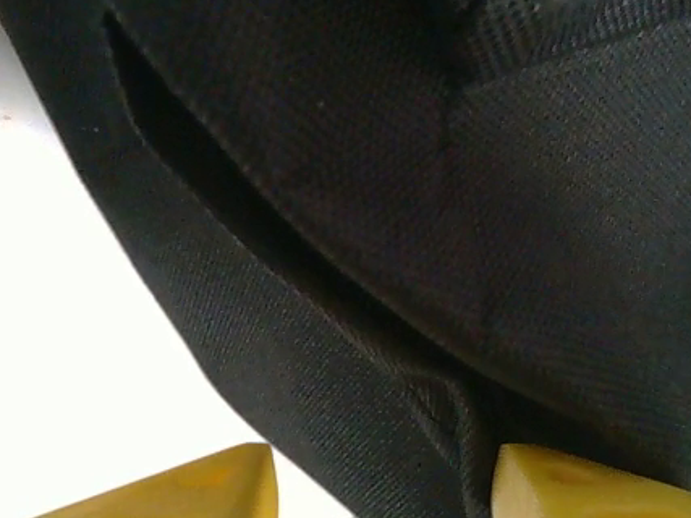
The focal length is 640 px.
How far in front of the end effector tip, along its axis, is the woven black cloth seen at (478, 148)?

0.2 in

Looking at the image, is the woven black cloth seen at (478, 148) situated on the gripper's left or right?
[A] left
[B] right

[B] right

